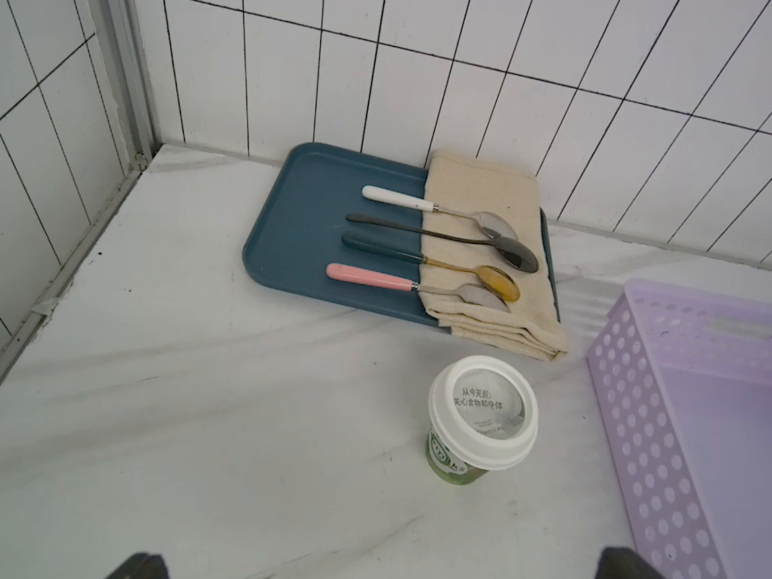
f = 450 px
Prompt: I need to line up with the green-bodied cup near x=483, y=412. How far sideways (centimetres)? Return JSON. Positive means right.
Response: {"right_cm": 7.9}

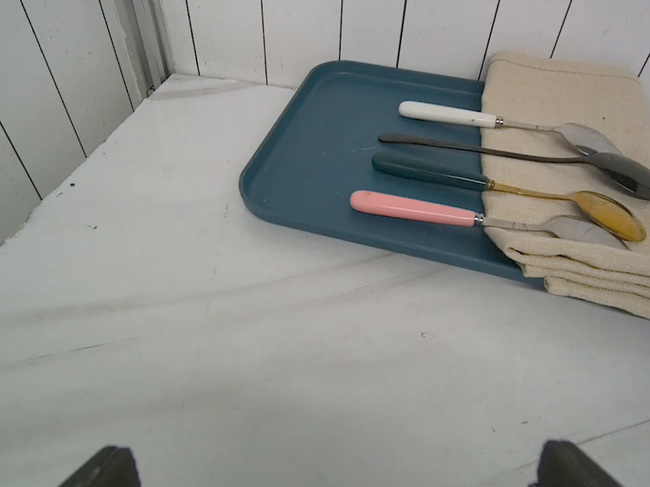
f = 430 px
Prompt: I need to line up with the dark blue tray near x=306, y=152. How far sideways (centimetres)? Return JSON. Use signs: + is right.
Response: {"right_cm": -1.1}

